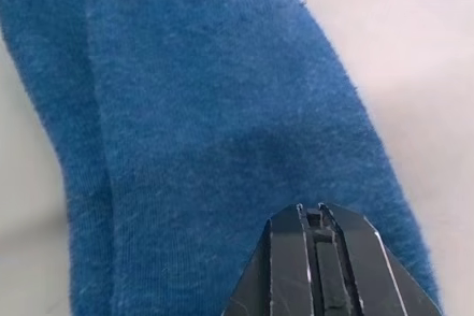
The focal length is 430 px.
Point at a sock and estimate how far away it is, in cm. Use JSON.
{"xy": [233, 114], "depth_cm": 11.1}
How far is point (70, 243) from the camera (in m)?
0.104
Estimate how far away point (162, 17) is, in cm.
12.1
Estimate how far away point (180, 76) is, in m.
0.114
